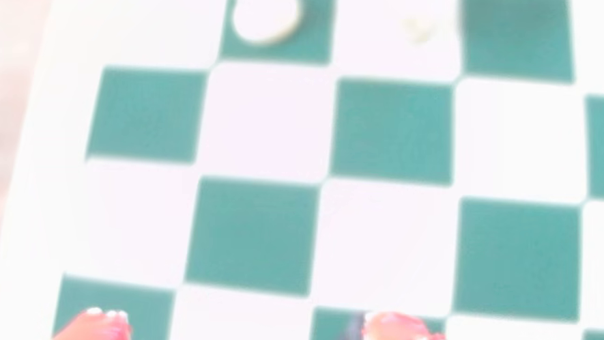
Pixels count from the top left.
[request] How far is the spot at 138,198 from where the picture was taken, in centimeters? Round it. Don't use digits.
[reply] Twenty-four centimetres
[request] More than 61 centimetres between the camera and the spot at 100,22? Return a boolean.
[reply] False
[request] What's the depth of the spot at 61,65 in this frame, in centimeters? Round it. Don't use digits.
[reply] Twenty-six centimetres
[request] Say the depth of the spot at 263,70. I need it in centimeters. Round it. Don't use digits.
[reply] Twenty-five centimetres
